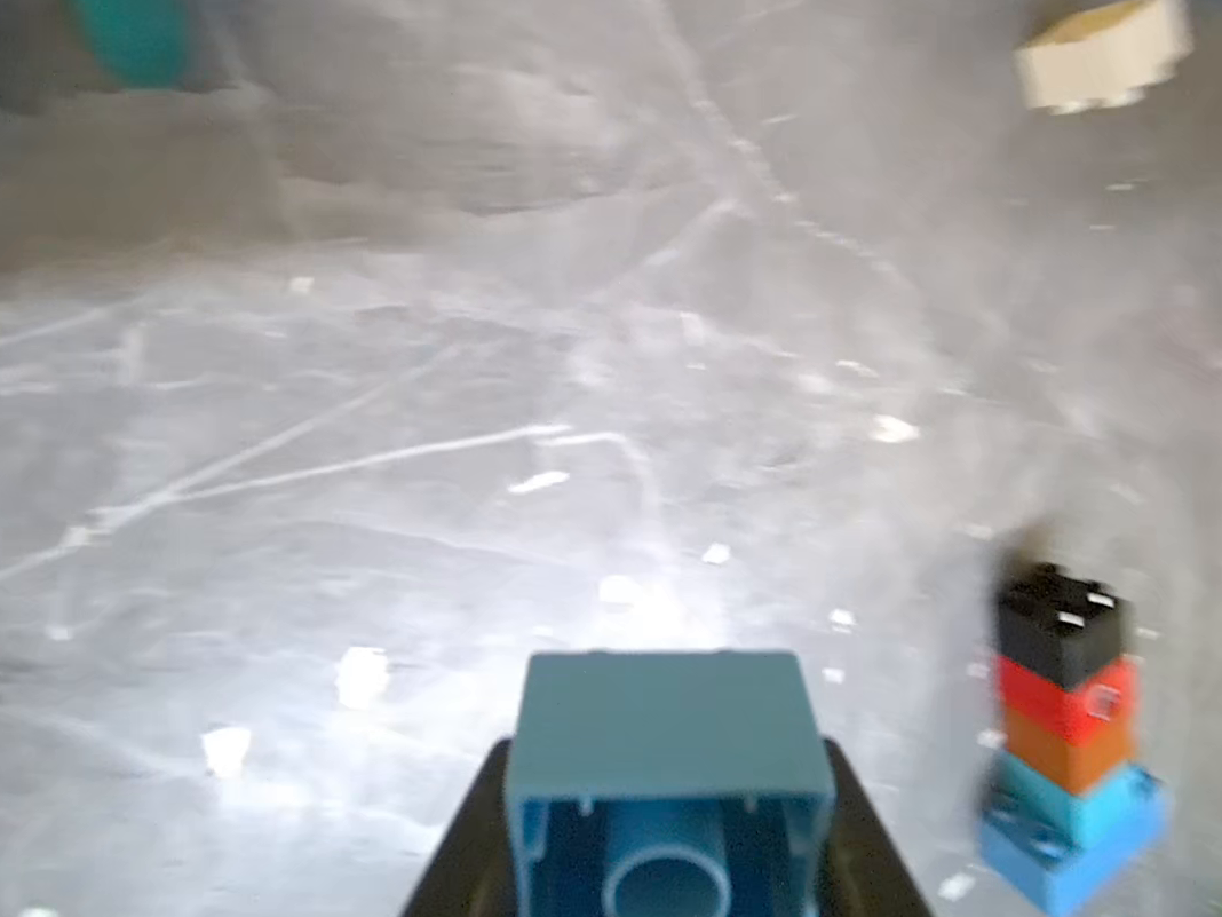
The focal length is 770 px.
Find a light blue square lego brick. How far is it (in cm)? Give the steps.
Pixel: (669, 775)
Edges: (513, 847), (820, 847)
Span in pixels = 820 − 513 = 307 px
Real span ≈ 3.1 cm
Distance from the camera = focal length × real span ÷ span in pixels = 770 × 3.1 ÷ 307 = 7.8 cm
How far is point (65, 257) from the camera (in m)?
0.144
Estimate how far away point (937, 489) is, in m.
0.259
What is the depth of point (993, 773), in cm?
29.0
